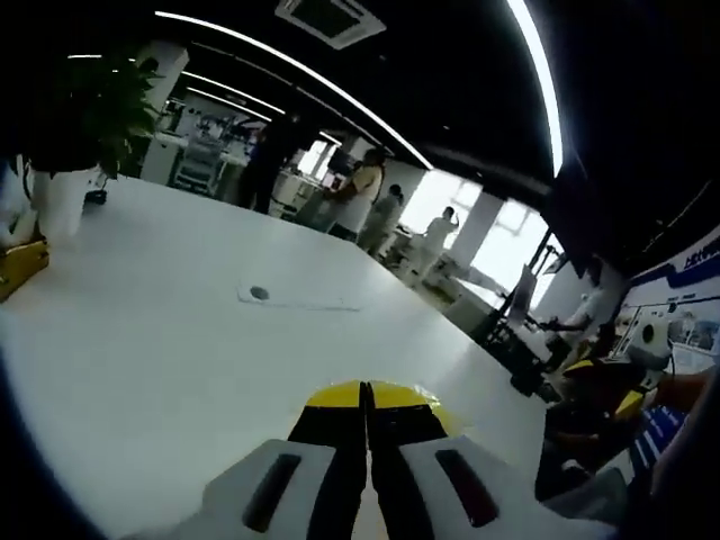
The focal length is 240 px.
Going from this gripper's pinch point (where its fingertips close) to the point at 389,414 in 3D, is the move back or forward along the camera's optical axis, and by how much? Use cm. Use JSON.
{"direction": "back", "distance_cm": 5.3}

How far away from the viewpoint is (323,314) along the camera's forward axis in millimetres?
477

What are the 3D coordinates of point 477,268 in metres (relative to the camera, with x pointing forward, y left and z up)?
(4.533, -2.332, 0.037)

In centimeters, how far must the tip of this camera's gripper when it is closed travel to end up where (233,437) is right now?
17.2

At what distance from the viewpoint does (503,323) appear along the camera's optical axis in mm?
797

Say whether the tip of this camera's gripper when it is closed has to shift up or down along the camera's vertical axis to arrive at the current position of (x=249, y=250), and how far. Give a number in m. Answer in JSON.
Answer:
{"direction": "up", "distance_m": 0.101}

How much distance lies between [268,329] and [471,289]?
7.459 ft

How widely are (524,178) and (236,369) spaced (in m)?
4.569

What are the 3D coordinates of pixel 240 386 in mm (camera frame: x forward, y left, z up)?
(225, 144, -135)

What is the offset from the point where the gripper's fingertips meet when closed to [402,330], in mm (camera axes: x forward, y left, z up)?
(467, -99, -103)

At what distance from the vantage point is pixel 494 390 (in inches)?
19.58

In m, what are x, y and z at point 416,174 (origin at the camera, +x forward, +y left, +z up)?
(5.717, -1.350, 2.459)

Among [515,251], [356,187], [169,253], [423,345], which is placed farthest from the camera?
[515,251]

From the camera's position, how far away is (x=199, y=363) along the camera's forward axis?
0.703 ft

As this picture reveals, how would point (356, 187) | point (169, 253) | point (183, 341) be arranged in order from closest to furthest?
point (183, 341) < point (169, 253) < point (356, 187)

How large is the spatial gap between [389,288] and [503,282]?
13.912 feet

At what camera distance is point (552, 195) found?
618mm

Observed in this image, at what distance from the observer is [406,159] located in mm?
5933

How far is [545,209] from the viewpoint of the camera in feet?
2.085

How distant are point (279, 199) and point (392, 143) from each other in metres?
3.322

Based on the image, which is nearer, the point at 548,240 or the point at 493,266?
the point at 548,240

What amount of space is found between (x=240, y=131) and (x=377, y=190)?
4.823 meters

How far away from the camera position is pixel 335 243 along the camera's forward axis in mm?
1085

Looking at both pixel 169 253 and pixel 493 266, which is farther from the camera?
pixel 493 266

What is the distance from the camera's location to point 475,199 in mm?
4762

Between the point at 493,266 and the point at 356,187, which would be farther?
the point at 493,266

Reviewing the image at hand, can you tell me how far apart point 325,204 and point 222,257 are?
5.848 feet
